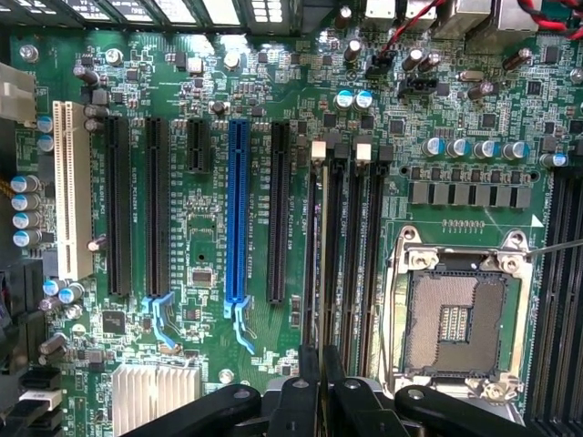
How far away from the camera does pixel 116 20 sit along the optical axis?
16.8cm

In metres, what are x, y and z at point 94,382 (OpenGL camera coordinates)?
(-0.109, -0.089, -0.197)

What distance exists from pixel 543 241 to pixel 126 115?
0.225 m

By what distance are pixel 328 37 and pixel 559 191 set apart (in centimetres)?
13.9

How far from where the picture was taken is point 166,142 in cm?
18.0

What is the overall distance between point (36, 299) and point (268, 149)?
143 mm

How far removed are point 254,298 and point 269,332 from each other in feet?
0.068

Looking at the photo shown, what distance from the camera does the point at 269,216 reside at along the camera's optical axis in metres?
0.184

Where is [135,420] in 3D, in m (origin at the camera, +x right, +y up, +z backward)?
(-0.083, -0.106, -0.190)

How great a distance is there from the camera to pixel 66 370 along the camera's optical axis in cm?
19.7

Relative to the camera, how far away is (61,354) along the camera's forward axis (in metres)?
0.193

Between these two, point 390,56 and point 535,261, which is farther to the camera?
point 535,261

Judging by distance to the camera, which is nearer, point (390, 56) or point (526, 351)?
point (390, 56)

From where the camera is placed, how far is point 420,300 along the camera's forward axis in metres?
0.189

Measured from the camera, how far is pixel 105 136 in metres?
0.173

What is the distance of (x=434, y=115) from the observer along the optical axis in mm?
179

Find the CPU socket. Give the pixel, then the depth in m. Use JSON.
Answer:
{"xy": [458, 320], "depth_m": 0.190}
